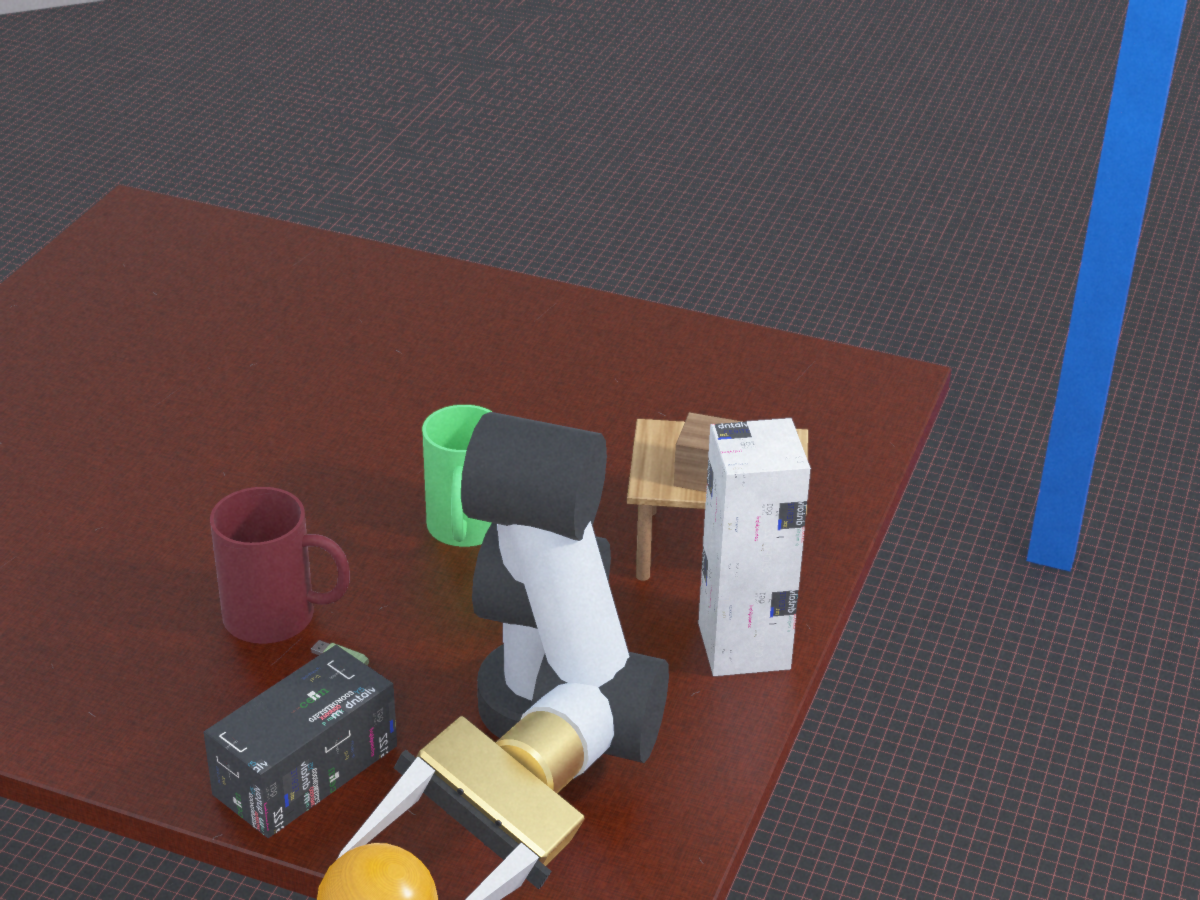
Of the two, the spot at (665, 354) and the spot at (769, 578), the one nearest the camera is the spot at (769, 578).
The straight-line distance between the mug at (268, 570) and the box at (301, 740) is 0.2 meters.
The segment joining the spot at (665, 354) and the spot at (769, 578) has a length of 0.5 meters.
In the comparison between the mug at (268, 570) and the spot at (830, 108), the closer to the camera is the mug at (268, 570).
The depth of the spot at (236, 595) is 1.6 meters.
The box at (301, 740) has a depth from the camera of 1.5 meters.
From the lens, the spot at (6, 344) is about 2.0 meters away.
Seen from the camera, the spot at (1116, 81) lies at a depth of 2.5 meters.
